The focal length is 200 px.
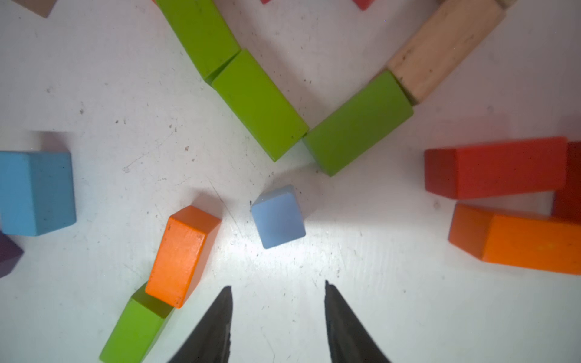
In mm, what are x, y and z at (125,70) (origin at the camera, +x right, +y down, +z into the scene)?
(-120, -80, 156)

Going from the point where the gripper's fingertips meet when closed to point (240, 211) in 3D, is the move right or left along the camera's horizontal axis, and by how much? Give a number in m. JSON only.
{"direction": "left", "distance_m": 0.035}

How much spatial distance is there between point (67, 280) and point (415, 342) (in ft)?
1.01

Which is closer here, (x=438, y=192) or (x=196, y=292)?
(x=438, y=192)

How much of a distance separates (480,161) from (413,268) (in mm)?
88

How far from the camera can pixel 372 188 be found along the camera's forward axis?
0.516 feet

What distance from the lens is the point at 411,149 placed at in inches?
5.92

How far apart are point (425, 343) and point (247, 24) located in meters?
0.28

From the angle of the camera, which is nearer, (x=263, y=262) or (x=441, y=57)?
(x=441, y=57)

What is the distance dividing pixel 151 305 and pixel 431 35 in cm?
24.8

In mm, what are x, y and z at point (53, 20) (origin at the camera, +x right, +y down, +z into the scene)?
(-174, -115, 155)

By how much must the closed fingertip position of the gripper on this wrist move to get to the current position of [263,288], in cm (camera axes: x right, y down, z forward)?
(-1.7, 3.5, 7.8)

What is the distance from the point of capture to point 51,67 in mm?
159

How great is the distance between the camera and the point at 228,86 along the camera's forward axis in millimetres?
126

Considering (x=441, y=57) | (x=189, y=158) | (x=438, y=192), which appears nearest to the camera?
(x=441, y=57)

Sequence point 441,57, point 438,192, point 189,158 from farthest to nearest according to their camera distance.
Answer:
point 189,158, point 438,192, point 441,57

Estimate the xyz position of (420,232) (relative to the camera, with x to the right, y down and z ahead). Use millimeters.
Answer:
(108, 37, 158)

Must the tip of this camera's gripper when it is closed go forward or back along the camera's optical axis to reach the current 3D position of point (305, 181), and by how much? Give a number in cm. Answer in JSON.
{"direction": "forward", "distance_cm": 6.4}

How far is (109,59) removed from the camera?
0.16 m

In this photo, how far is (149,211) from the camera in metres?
0.17

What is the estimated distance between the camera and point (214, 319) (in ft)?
0.23

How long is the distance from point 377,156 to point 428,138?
37 mm

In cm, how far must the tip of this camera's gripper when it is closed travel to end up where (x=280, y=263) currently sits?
7.6

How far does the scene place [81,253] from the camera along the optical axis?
7.03 inches

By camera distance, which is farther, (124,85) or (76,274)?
(76,274)

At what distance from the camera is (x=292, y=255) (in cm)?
16.8

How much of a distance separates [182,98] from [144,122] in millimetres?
36
